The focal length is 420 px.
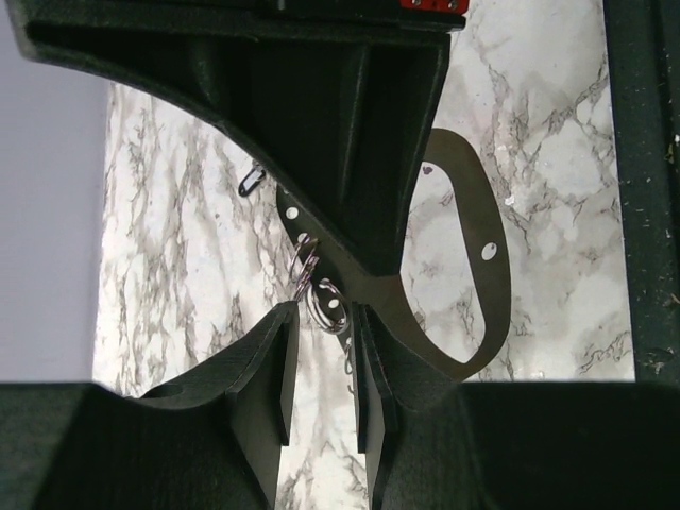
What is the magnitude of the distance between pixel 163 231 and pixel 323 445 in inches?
14.41

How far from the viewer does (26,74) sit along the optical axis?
0.617m

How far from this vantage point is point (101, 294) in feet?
2.158

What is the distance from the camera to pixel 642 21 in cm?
29.1

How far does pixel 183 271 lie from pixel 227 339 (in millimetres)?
122

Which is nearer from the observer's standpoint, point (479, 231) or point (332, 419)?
point (479, 231)

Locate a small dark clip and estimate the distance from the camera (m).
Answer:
(252,179), 0.484 m

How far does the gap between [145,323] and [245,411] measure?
57.7 centimetres

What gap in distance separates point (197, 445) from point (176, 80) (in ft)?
0.267

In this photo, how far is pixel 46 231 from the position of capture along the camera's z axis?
624mm

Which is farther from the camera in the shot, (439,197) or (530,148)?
(439,197)

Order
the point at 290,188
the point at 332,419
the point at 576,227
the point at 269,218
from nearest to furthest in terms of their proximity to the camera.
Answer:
the point at 290,188, the point at 576,227, the point at 332,419, the point at 269,218

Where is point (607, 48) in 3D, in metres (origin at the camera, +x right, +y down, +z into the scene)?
(0.193, -0.155, 0.302)

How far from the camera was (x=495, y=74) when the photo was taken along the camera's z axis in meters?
0.339

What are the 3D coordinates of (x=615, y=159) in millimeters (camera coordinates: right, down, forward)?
(190, -70, 287)

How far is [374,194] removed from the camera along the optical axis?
5.35 inches

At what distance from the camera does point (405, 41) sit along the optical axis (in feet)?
0.347

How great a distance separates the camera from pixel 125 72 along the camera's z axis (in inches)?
3.50
